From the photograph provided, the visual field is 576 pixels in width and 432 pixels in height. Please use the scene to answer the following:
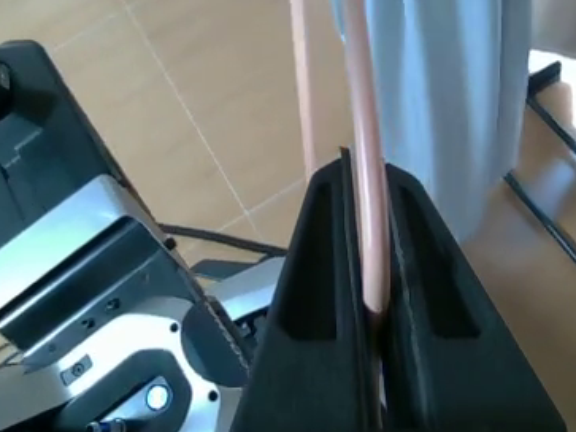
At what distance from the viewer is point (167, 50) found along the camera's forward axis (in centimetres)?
144.3

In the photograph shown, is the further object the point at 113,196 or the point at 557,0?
the point at 557,0

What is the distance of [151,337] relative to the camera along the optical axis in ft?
1.304

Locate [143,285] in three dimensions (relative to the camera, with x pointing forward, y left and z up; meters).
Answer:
(0.431, 0.116, -0.056)

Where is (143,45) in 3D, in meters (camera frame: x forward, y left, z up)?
(1.475, 0.405, 0.484)

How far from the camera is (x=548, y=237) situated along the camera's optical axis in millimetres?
972

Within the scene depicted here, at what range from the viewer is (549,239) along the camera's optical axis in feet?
3.181

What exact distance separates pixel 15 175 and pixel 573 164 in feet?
3.237

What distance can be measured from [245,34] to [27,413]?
3.919 ft

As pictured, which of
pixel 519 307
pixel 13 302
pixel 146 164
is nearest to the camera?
pixel 13 302

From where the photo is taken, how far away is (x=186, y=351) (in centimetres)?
38.8

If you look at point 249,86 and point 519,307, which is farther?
point 249,86

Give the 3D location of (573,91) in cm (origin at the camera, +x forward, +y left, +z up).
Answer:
(105.7, -61.8, 26.9)

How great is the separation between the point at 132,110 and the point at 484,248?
0.964 metres

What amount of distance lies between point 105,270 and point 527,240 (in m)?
0.829

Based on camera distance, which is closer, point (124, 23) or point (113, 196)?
point (113, 196)

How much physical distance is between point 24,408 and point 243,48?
1156mm

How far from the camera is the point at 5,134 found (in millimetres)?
476

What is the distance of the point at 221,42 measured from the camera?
4.596 feet

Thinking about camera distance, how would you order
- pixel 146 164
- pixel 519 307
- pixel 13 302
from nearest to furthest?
1. pixel 13 302
2. pixel 519 307
3. pixel 146 164

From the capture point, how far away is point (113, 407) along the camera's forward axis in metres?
0.398

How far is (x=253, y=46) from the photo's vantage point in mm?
1367

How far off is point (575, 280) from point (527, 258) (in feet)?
0.304
